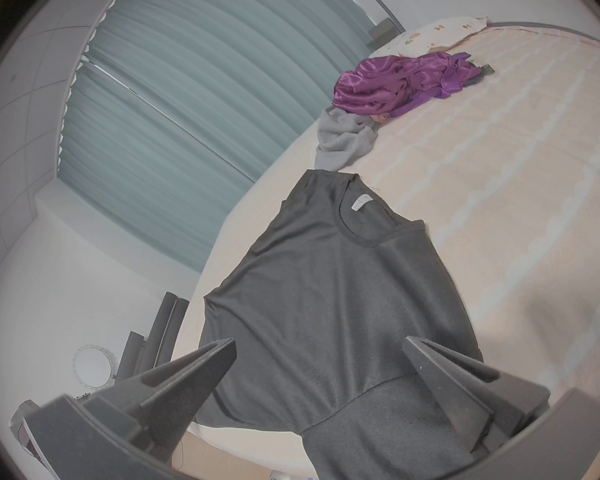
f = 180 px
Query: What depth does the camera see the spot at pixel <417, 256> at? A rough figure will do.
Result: 16 cm
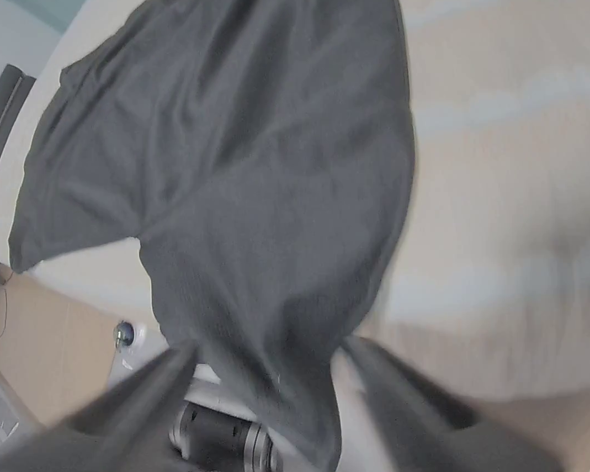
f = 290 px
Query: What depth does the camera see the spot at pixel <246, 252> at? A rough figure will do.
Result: 15 cm
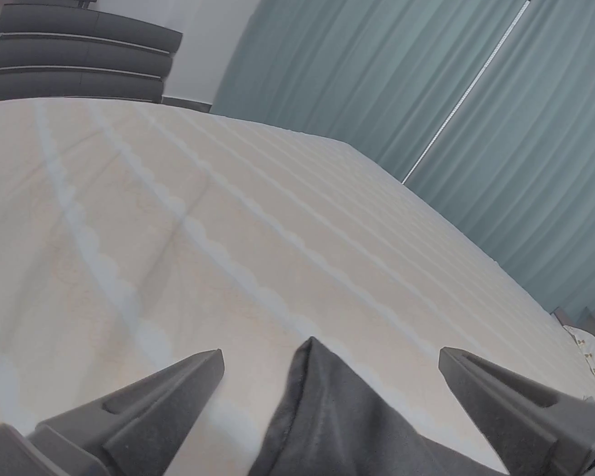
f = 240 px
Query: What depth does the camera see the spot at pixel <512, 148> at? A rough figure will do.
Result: 87 cm
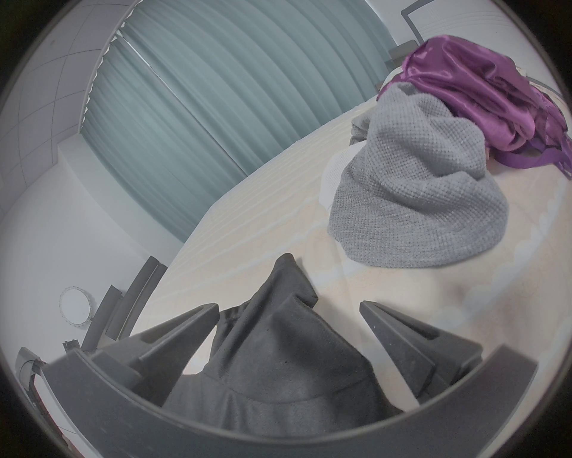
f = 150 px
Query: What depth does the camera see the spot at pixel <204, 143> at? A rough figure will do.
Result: 122 cm
